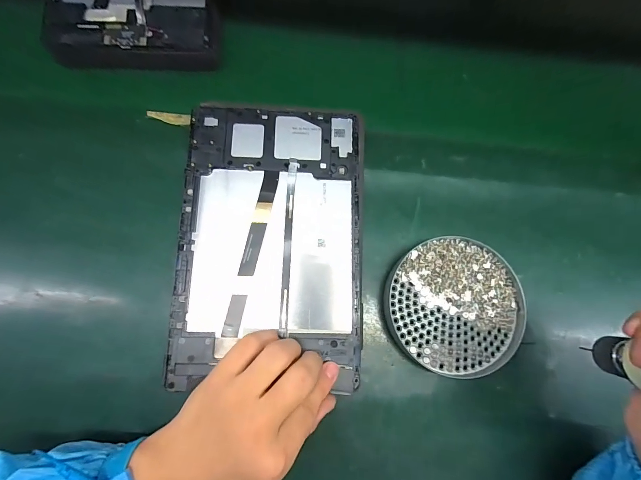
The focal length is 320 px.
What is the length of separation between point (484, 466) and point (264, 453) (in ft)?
0.67

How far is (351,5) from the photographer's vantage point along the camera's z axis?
0.54 meters

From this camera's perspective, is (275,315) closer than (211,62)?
Yes

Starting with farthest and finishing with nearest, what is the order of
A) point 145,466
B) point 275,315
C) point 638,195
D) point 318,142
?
point 638,195 → point 318,142 → point 275,315 → point 145,466

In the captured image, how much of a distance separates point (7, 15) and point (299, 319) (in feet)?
2.55

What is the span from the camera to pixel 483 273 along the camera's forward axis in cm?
27.7

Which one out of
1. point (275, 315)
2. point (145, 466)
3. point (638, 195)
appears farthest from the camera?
point (638, 195)

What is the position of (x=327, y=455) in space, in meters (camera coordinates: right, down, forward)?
(0.005, 0.176, 0.263)

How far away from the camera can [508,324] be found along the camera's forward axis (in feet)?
0.90

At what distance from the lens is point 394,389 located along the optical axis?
10.76 inches

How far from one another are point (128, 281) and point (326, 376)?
11.96 inches

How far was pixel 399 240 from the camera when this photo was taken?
295mm

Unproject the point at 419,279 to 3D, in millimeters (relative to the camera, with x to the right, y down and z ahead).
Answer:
(85, 33, 275)

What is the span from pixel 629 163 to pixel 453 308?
259mm

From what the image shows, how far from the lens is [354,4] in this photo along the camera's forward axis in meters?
0.54

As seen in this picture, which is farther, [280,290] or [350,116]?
[350,116]

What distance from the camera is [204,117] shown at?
0.933ft

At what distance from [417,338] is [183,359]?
0.19 meters

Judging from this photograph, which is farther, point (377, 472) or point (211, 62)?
point (211, 62)

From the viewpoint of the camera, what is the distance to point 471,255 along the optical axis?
278mm

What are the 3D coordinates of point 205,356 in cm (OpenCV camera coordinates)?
(-8.8, 9.0, 24.7)

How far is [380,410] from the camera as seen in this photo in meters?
0.27

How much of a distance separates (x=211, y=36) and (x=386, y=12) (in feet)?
1.25
